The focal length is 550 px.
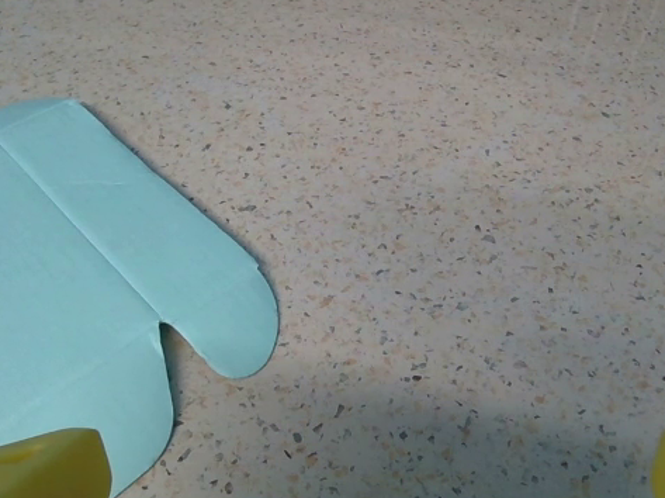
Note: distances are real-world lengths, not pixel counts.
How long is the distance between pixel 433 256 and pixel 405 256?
0.036 ft

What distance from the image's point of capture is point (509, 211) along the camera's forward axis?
0.749ft

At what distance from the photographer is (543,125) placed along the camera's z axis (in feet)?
0.86

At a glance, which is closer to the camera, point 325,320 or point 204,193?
point 325,320

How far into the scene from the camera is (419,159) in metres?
0.25

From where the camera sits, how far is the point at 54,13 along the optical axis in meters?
0.35

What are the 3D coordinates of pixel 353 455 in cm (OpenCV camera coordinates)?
(0.7, 6.3, 16.8)

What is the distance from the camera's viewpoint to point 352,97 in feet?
0.93

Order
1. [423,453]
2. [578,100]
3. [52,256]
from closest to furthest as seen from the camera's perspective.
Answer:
[423,453], [52,256], [578,100]

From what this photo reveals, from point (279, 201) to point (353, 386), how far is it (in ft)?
0.30

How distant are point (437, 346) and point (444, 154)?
0.10 meters

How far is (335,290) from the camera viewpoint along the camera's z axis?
0.682ft

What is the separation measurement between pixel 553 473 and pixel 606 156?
6.03 inches

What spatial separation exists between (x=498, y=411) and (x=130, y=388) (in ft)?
0.40

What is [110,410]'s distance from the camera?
182mm

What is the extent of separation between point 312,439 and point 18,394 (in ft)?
0.33

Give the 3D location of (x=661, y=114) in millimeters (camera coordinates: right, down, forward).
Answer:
(165, -68, 265)

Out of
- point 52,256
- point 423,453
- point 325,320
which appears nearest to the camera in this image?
point 423,453

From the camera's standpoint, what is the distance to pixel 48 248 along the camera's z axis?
0.23m

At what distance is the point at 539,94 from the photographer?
0.28m

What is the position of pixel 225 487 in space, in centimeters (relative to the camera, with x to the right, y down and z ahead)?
(-3.1, 7.1, 16.5)

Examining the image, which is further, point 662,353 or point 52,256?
point 52,256

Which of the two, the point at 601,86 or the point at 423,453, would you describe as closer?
the point at 423,453
